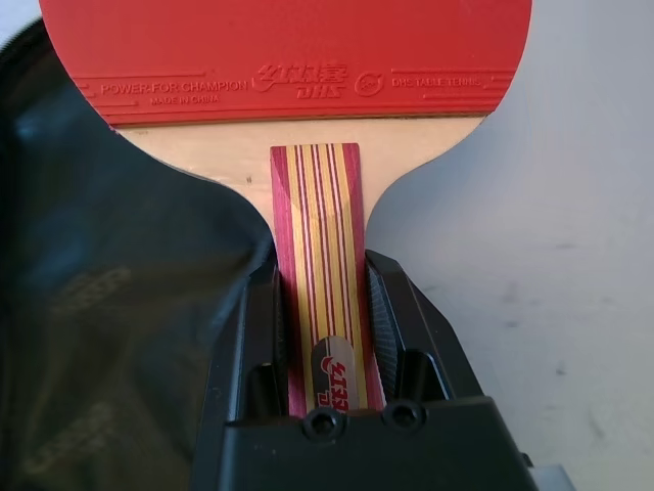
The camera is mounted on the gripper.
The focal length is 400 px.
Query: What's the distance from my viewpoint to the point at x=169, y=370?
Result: 16.7 centimetres
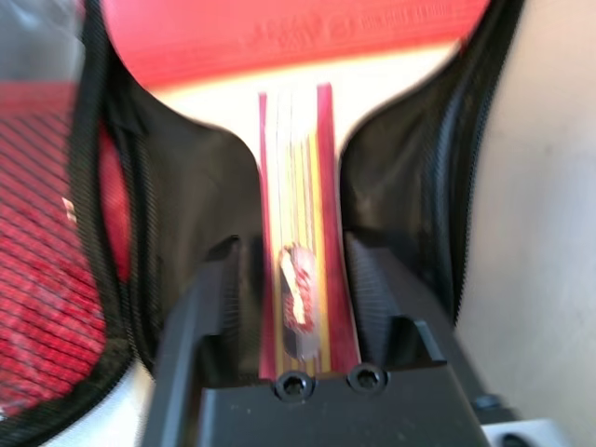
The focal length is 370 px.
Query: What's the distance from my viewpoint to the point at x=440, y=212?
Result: 11.7 centimetres
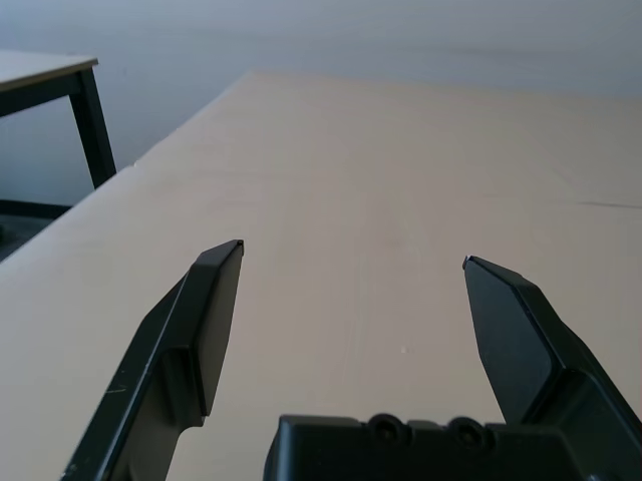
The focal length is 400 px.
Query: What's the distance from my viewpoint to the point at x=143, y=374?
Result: 7.1 centimetres
